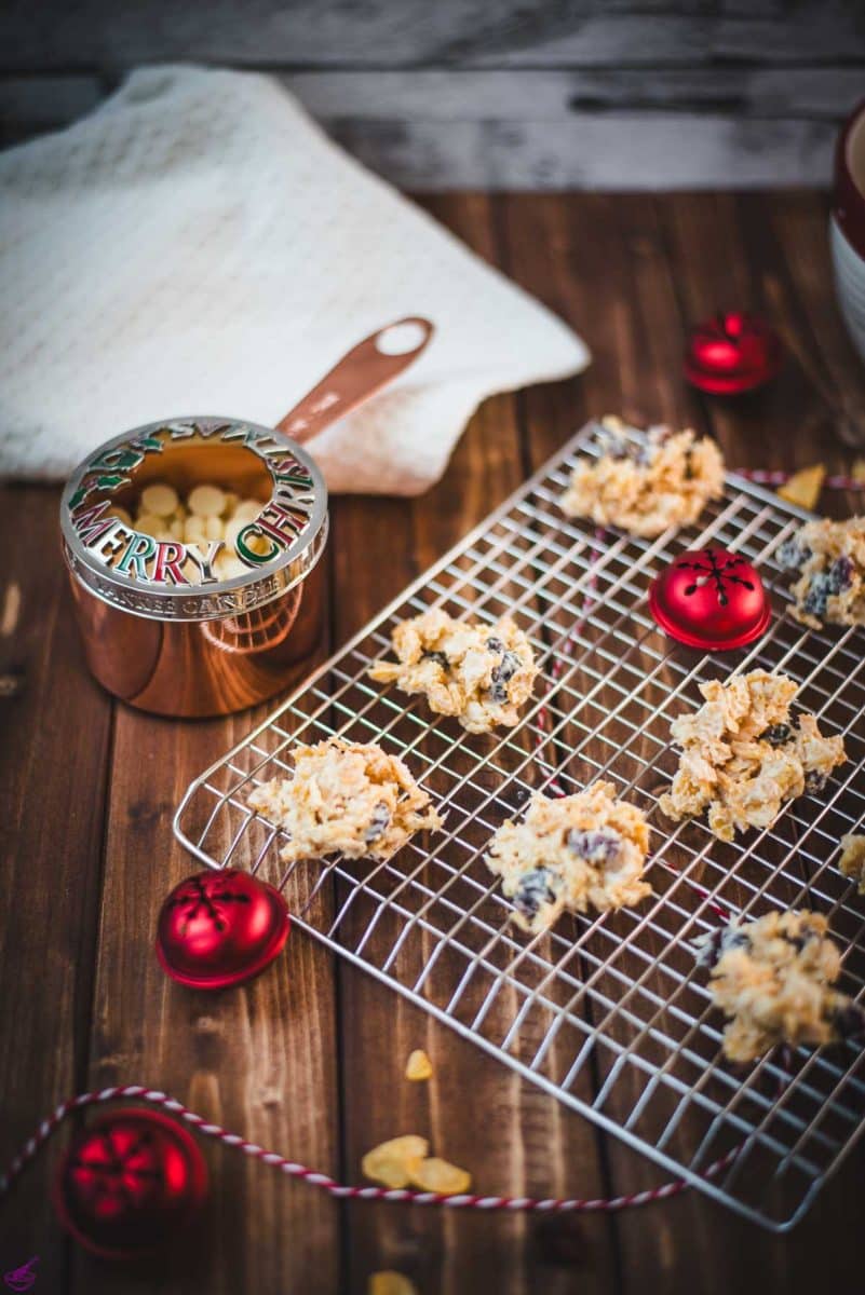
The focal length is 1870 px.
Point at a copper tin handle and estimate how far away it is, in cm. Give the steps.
Pixel: (357, 376)
Endpoints: (286, 434), (428, 319)
Apparent size = √((428 - 286)² + (434 - 319)²) = 183 px
True size ≈ 7.2 cm
Depth = focal length × true size / apparent size = 1870 × 7.2 / 183 = 73.6 cm
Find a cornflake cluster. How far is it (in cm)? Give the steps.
Pixel: (345, 803)
Endpoints: (248, 799), (431, 805)
Apparent size = √((431 - 248)² + (805 - 799)²) = 183 px
True size ≈ 6.1 cm
Depth = focal length × true size / apparent size = 1870 × 6.1 / 183 = 62.3 cm
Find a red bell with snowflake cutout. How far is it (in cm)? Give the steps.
Pixel: (130, 1184)
Endpoints: (70, 1231), (190, 1134)
Apparent size = √((190 - 70)² + (1231 - 1134)²) = 154 px
True size ≈ 4.7 cm
Depth = focal length × true size / apparent size = 1870 × 4.7 / 154 = 57.1 cm
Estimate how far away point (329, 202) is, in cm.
82.9
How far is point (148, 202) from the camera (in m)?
0.819
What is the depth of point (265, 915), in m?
0.617
